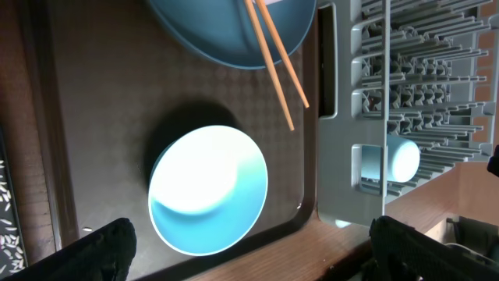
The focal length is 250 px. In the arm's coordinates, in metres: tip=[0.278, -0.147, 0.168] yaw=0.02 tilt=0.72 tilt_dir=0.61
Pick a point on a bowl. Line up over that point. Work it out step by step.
Bowl: at (207, 191)
Going straight down, the gripper lands at: (153, 172)
Offset right in the image ≈ 0.068 m
Offset up in the image ≈ -0.036 m
Image right, in the arm's axes = (cos(yaw), sin(yaw)) = (cos(0.02), sin(0.02)) = (1.000, 0.020)
Image up, in the arm's axes = (-sin(yaw), cos(yaw)) = (-0.020, 1.000)
Move = offset right · image right + offset up · image up = 0.068 · (1.000, 0.020) + (-0.036) · (-0.020, 1.000) = (0.069, -0.035) m
New position = tip + move = (0.278, -0.147) + (0.069, -0.035) = (0.347, -0.182) m
Distance to move = √(0.069² + (-0.035)²) = 0.077 m
Lined up already (within 0.02 m)? 0.077 ≥ 0.02, so no
